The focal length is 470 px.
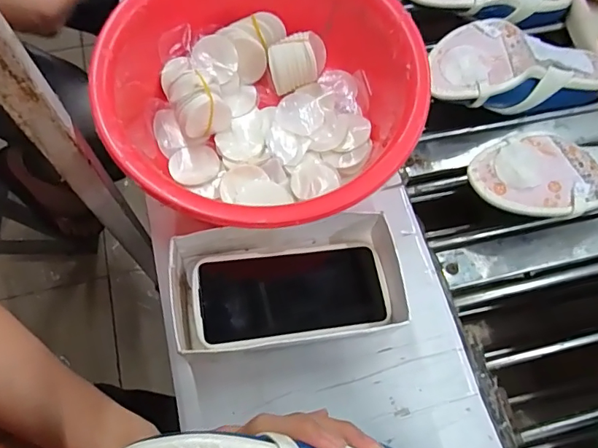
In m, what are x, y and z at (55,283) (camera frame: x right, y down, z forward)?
(-0.648, 0.159, 1.236)

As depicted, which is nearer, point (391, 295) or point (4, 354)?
point (4, 354)

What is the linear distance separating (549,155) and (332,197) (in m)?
0.248

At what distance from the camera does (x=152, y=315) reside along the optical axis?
1231 mm

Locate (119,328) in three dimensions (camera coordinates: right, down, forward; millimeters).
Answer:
(-469, 273, 1221)

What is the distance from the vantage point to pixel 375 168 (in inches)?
14.78

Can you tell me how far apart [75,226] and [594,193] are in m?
0.917

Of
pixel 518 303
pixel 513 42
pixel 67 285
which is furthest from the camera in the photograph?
pixel 67 285

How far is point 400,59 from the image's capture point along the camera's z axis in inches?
16.61

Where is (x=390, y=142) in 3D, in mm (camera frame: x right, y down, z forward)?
(75, -67, 388)

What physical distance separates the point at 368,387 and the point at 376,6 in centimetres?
34.4

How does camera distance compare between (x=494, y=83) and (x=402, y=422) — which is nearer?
(x=402, y=422)

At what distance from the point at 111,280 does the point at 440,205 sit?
2.879ft

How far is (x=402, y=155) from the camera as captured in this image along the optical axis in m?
0.379

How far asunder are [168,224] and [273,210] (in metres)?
0.142

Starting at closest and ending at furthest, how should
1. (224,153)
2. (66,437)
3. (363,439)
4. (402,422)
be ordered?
(363,439) < (66,437) < (402,422) < (224,153)

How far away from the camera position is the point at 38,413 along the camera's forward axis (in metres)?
0.302

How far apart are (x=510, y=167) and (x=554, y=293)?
385mm

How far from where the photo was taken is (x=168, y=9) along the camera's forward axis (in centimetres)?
45.6

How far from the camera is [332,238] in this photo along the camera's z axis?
450mm

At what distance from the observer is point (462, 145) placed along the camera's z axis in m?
0.562

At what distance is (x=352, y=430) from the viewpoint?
26.5 centimetres

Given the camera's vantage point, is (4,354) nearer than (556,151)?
Yes
